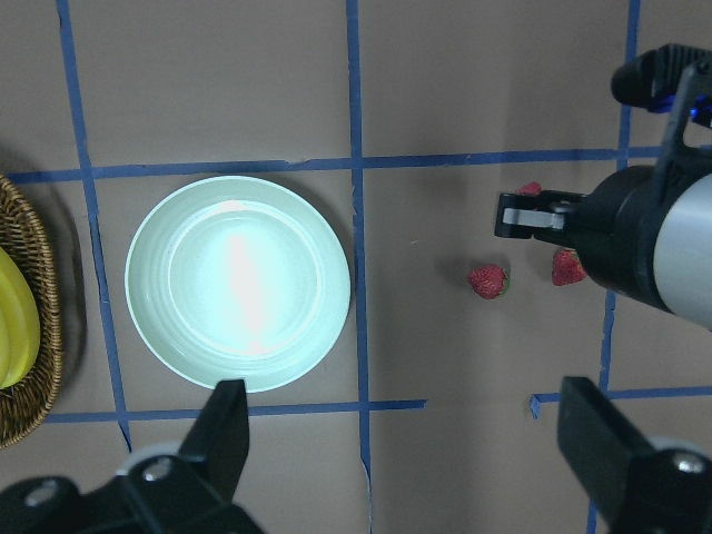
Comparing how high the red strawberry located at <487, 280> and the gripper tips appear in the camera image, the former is higher.
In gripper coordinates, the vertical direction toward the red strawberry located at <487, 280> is down.
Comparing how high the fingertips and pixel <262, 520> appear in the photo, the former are higher.
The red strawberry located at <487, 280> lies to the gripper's right.
